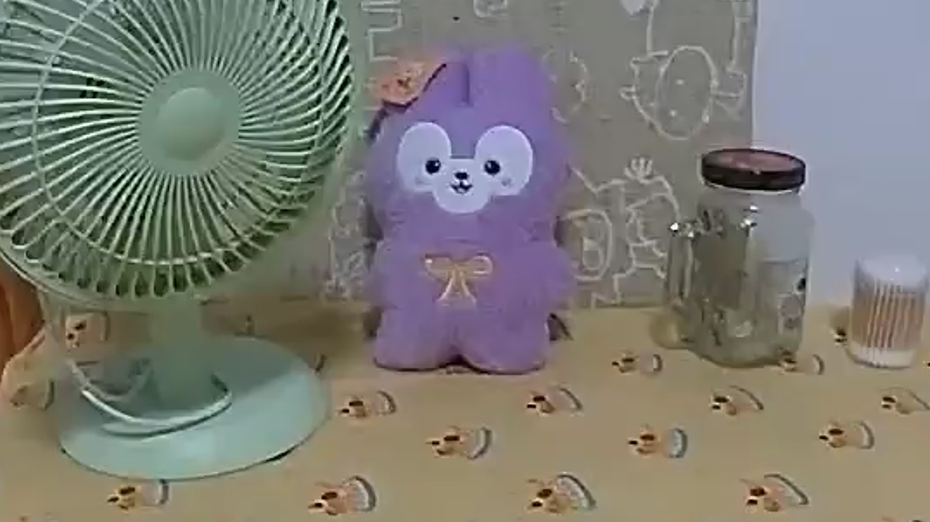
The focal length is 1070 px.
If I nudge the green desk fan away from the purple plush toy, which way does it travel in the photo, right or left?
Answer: left
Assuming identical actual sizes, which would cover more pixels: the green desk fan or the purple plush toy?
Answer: the green desk fan
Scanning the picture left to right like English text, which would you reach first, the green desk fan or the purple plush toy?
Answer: the green desk fan
